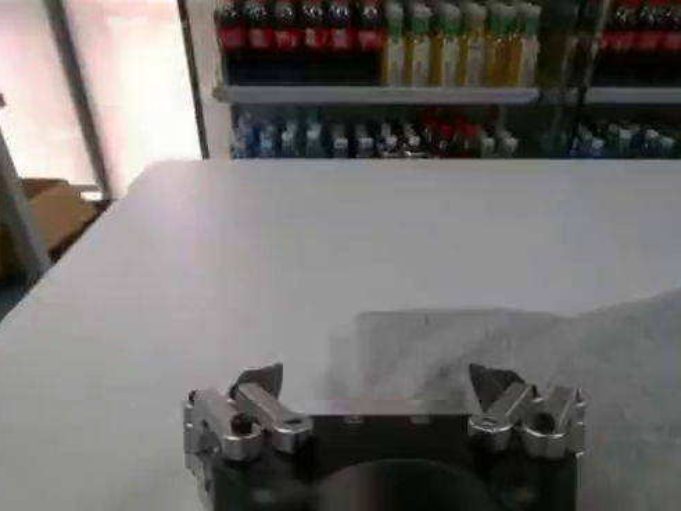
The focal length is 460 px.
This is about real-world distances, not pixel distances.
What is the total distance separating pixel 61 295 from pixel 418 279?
0.885 ft

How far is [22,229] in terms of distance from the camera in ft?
3.298

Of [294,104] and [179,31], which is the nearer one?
[294,104]

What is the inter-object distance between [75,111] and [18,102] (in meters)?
0.226

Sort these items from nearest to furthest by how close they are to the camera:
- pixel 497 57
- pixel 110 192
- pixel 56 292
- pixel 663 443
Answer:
pixel 663 443
pixel 56 292
pixel 497 57
pixel 110 192

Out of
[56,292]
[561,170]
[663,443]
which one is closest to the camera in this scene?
[663,443]

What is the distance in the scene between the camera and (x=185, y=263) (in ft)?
1.249

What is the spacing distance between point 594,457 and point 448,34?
1.211 meters

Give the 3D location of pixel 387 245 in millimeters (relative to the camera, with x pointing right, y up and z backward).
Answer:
(42, 9, -407)

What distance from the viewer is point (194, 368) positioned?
279 mm

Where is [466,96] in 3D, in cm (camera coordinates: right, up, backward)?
(34.6, 43.3, -124.5)

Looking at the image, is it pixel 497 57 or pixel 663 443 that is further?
pixel 497 57

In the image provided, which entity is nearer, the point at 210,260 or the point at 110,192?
the point at 210,260

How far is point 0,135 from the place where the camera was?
92.9 centimetres

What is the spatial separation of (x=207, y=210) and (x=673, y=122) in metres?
1.605

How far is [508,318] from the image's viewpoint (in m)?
0.313

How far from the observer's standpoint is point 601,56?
1.240 m

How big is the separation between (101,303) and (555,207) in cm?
42.9

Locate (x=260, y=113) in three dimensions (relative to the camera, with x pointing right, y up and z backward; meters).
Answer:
(-0.259, 0.459, -1.490)

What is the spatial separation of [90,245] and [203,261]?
0.110 metres

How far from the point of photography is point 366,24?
1186 mm

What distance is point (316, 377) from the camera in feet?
0.896

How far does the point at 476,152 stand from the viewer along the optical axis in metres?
1.353
